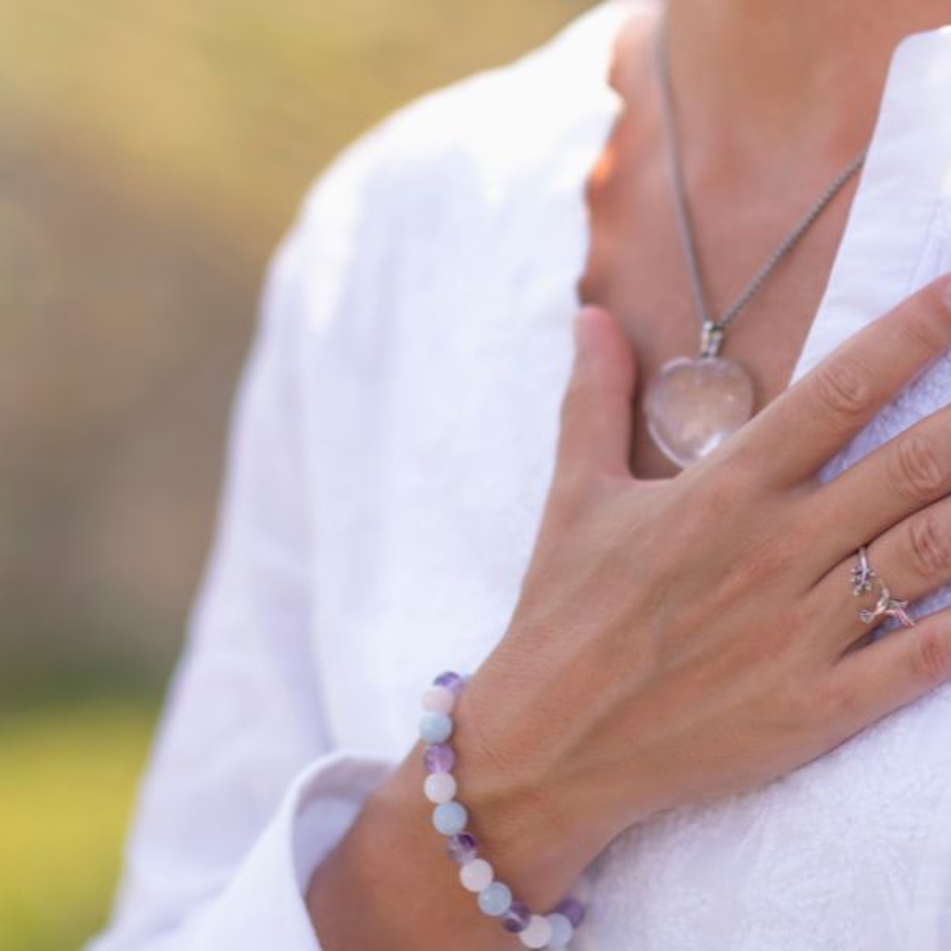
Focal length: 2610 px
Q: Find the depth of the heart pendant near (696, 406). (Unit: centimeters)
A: Its depth is about 61.5 cm.
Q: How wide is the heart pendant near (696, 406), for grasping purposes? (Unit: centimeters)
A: Roughly 2.7 cm.
